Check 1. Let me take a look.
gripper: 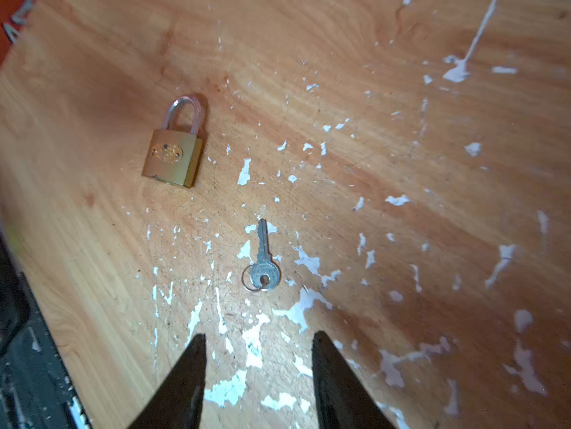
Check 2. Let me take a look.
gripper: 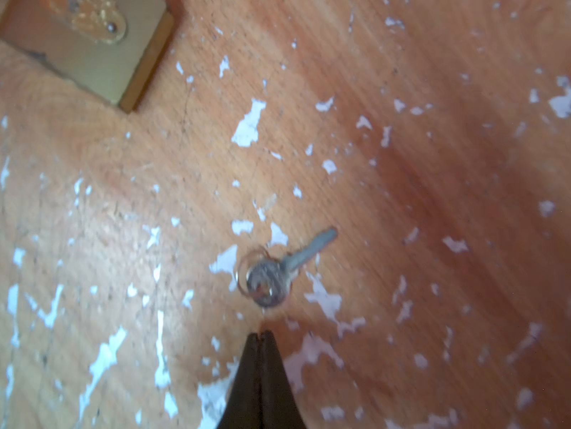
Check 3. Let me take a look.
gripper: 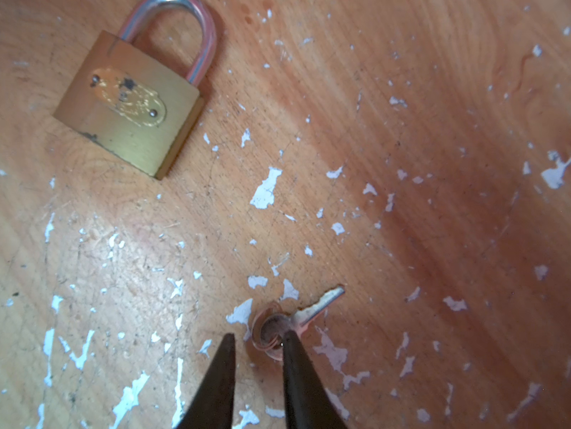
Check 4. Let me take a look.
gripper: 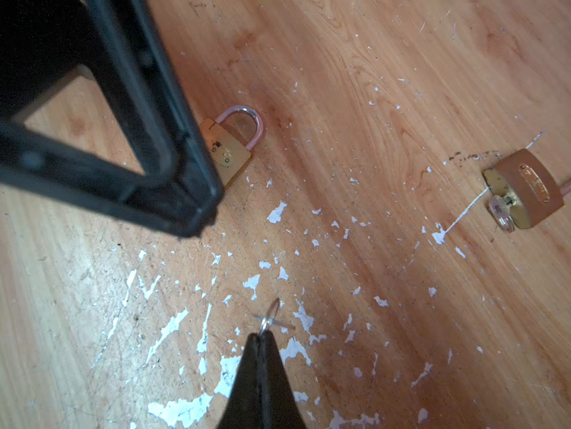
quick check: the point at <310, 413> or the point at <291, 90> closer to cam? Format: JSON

{"answer": "point at <310, 413>"}

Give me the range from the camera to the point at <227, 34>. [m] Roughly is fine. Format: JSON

{"answer_m": 0.23}

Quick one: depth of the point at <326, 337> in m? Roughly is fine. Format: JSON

{"answer_m": 0.18}

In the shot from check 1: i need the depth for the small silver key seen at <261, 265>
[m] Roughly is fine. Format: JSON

{"answer_m": 0.16}

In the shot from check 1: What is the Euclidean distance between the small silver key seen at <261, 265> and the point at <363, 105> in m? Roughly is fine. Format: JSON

{"answer_m": 0.12}

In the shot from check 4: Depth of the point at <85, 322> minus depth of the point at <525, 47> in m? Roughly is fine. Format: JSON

{"answer_m": -0.16}

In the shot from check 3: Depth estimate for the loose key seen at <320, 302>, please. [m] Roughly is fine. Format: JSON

{"answer_m": 0.12}

